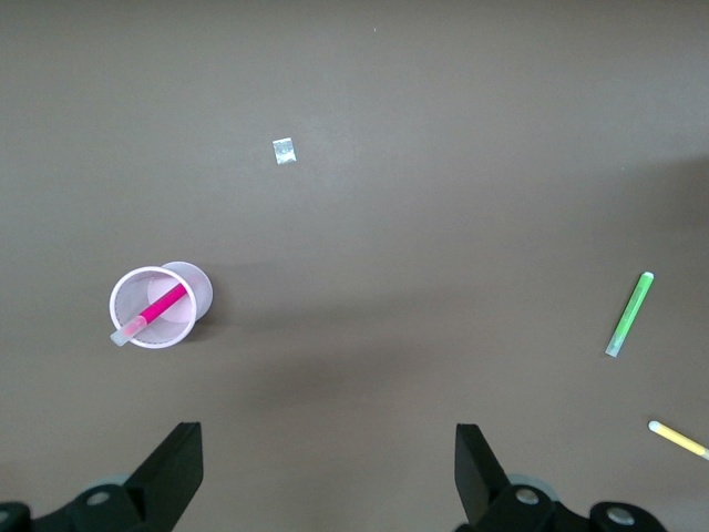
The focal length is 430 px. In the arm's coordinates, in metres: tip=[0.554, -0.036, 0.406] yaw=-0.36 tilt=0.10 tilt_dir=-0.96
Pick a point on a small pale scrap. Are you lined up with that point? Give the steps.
Small pale scrap: pixel (285, 151)
Spot straight below the gripper: (323, 273)
Error right in the picture ≈ -0.043 m
Error up in the picture ≈ 0.158 m
Picture right, in the arm's axes = (cos(yaw), sin(yaw)) = (cos(-0.36), sin(-0.36)) = (0.936, -0.352)
Picture up, in the arm's axes = (-sin(yaw), cos(yaw)) = (0.352, 0.936)
Move = error right × picture right + error up × picture up = -0.043 × (0.936, -0.352) + 0.158 × (0.352, 0.936) = (0.015, 0.163) m
Target = tip + move = (0.554, -0.036) + (0.015, 0.163) = (0.569, 0.127) m
Length of the move = √(0.015² + 0.163²) = 0.164 m
Lined up (within 0.02 m)? 0.164 ≥ 0.02, so no
